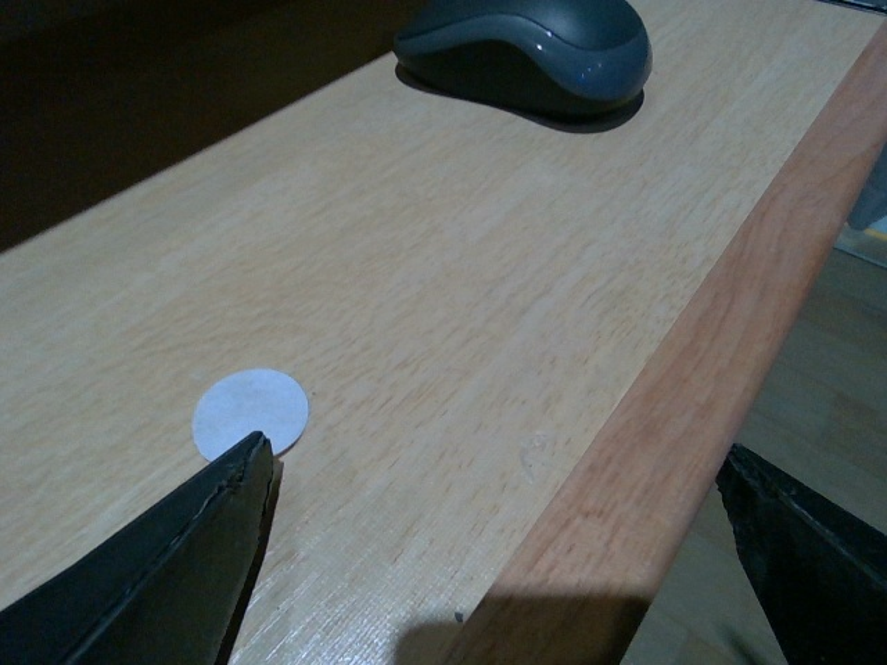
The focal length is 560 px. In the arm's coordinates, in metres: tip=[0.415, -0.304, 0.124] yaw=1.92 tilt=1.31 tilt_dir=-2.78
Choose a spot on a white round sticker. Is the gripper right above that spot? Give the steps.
White round sticker: at (251, 413)
Going straight down, the gripper lands at: (489, 481)
Gap right in the picture ≈ -0.050 m
Gap up in the picture ≈ 0.014 m
Picture right, in the arm's axes = (cos(yaw), sin(yaw)) = (cos(1.92), sin(1.92)) = (-0.342, 0.940)
Picture up, in the arm's axes = (-sin(yaw), cos(yaw)) = (-0.940, -0.342)
Move = gap right × picture right + gap up × picture up = -0.050 × (-0.342, 0.940) + 0.014 × (-0.940, -0.342) = (0.004, -0.052) m
New position = tip + move = (0.415, -0.304) + (0.004, -0.052) = (0.419, -0.356) m
Length of the move = √(0.004² + (-0.052)²) = 0.052 m
Lined up (within 0.02 m)? 0.052 ≥ 0.02, so no
